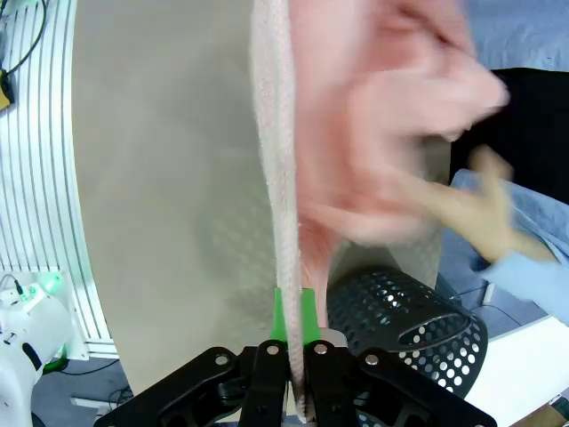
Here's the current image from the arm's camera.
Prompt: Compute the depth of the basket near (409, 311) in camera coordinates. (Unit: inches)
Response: Somewhere near 13.4 in.

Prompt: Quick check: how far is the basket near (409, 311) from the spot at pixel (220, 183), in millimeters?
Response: approx 300 mm

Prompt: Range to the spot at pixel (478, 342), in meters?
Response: Depth: 0.381 m.

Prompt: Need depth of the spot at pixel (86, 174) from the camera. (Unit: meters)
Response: Maybe 0.407 m.

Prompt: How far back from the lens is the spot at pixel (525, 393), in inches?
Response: 32.1 in from the camera.

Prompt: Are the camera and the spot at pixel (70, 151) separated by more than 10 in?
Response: yep

